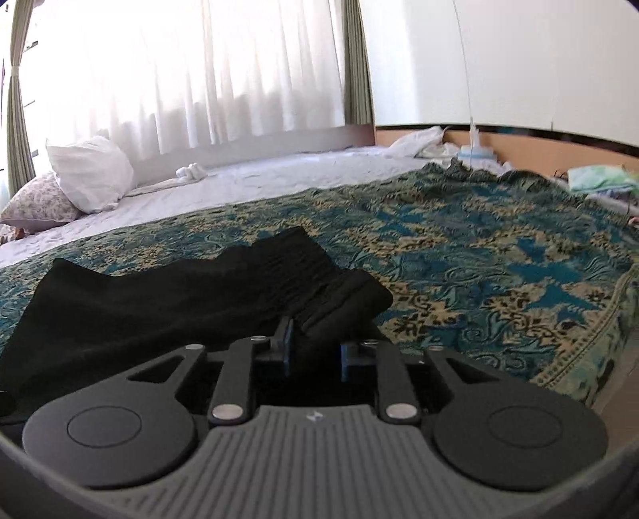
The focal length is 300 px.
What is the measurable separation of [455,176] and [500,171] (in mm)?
236

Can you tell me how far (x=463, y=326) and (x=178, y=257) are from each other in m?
0.342

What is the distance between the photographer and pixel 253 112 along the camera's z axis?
5.124ft

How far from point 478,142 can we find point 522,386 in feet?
3.556

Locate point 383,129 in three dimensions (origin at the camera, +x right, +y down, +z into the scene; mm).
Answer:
(378, -721, 1557)

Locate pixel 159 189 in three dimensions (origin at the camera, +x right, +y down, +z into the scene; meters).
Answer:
(-0.692, -0.294, 1.160)

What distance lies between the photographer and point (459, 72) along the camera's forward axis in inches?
35.81

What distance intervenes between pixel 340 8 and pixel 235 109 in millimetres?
967

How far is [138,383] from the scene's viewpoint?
6.2 cm

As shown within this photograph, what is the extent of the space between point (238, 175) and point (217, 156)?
0.550m

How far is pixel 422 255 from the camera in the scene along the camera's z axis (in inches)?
11.83

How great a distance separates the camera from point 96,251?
1.433ft

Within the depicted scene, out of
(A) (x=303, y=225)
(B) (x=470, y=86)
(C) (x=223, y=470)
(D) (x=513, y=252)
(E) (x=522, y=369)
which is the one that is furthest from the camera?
(B) (x=470, y=86)

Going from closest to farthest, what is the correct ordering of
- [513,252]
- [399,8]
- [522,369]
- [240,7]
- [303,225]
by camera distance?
[522,369]
[513,252]
[303,225]
[399,8]
[240,7]

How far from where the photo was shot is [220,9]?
1242mm

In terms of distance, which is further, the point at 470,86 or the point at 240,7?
the point at 240,7

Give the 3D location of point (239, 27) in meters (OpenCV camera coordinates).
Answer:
(-0.456, -1.340, 1.329)

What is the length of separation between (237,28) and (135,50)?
624mm

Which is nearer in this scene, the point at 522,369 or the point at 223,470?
the point at 223,470

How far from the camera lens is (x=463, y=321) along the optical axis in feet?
0.636

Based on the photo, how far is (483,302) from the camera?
0.682 ft

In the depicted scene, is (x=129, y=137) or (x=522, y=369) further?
(x=129, y=137)

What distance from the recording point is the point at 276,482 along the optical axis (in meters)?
0.039
